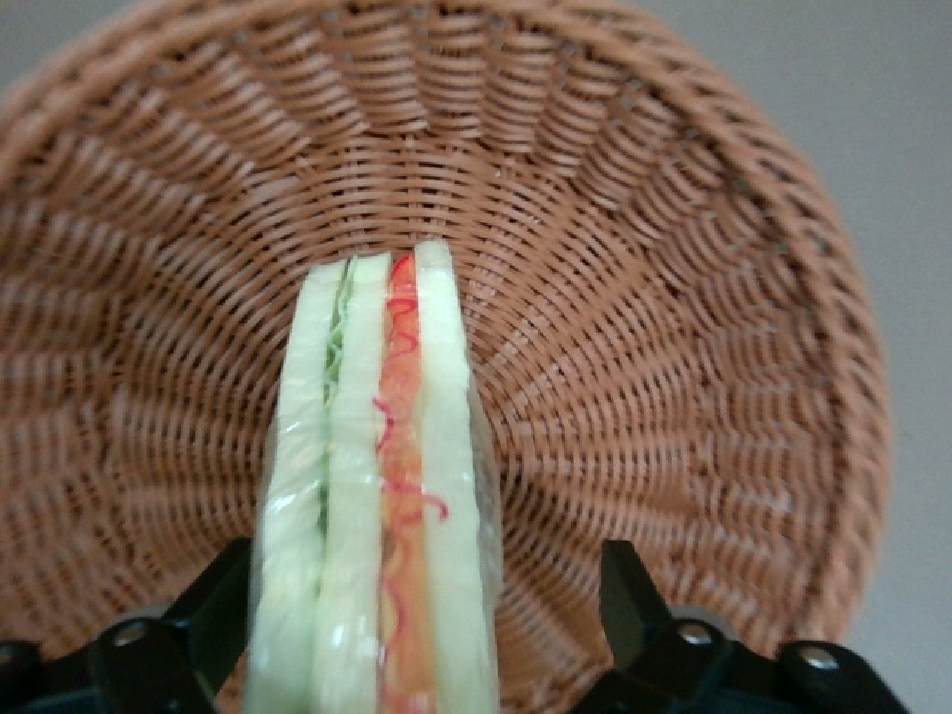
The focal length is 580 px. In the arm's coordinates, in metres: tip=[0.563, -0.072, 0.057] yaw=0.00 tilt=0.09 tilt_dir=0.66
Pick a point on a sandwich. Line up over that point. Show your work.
Sandwich: at (378, 491)
Going straight down, the gripper lands at: (437, 549)
Gap right in the picture ≈ -0.013 m
Gap up in the picture ≈ 0.028 m
Picture right, in the arm's axes = (cos(yaw), sin(yaw)) = (cos(0.00), sin(0.00)) = (1.000, 0.000)
Picture up, in the arm's axes = (-sin(yaw), cos(yaw)) = (0.000, 1.000)
Move = gap right × picture right + gap up × picture up = -0.013 × (1.000, 0.000) + 0.028 × (0.000, 1.000) = (-0.013, 0.028) m
Target = tip + move = (0.563, -0.072) + (-0.013, 0.028) = (0.550, -0.044) m
Distance to move = √((-0.013)² + 0.028²) = 0.031 m
Lined up before moving (within 0.02 m)? 0.031 ≥ 0.02, so no
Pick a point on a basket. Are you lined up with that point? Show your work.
Basket: at (670, 298)
Going straight down, the gripper lands at: (437, 549)
Gap right in the picture ≈ 0.084 m
Gap up in the picture ≈ 0.071 m
Picture right, in the arm's axes = (cos(yaw), sin(yaw)) = (cos(0.00), sin(0.00)) = (1.000, 0.000)
Picture up, in the arm's axes = (-sin(yaw), cos(yaw)) = (0.000, 1.000)
Move = gap right × picture right + gap up × picture up = 0.084 × (1.000, 0.000) + 0.071 × (0.000, 1.000) = (0.084, 0.071) m
Target = tip + move = (0.563, -0.072) + (0.084, 0.071) = (0.647, -0.001) m
Distance to move = √(0.084² + 0.071²) = 0.110 m
Lined up (within 0.02 m)? 0.110 ≥ 0.02, so no
